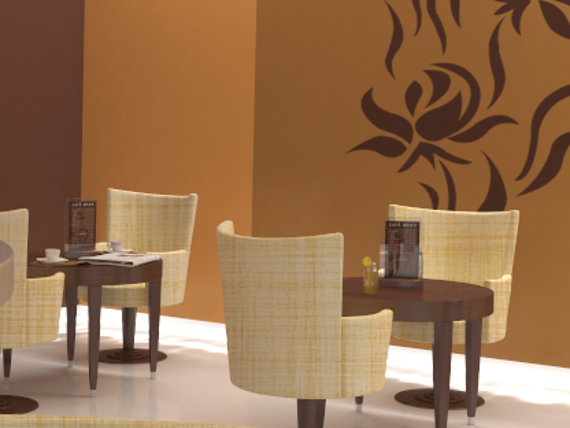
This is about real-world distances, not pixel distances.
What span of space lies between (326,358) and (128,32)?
437 centimetres

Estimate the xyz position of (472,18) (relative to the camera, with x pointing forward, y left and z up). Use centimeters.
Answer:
(718, -111, 116)

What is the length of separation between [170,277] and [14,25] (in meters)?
2.23

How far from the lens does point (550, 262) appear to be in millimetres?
6996

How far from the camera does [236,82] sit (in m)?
8.12

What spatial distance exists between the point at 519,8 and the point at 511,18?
2.9 inches

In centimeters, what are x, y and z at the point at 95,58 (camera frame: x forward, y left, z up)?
(877, 138, 113)

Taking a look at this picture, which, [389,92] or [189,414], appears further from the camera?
[389,92]

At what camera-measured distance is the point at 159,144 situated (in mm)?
8488

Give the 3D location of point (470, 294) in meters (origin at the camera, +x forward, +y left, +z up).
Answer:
(5.63, -0.86, -0.37)

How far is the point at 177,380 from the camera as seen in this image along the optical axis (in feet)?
22.5

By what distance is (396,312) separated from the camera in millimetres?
5379

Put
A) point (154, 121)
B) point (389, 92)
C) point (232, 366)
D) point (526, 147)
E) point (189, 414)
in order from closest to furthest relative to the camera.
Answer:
point (232, 366), point (189, 414), point (526, 147), point (389, 92), point (154, 121)

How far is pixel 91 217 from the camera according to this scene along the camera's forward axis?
680 centimetres

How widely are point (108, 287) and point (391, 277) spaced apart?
210 centimetres

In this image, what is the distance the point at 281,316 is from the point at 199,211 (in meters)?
3.56

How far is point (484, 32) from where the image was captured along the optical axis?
7140 millimetres

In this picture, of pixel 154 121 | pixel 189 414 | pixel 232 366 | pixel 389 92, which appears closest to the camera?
pixel 232 366

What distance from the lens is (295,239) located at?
477 cm

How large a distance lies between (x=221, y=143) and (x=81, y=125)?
126cm

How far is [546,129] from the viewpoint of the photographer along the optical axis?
6.97 meters

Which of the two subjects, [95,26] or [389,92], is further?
[95,26]

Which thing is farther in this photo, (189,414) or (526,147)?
(526,147)
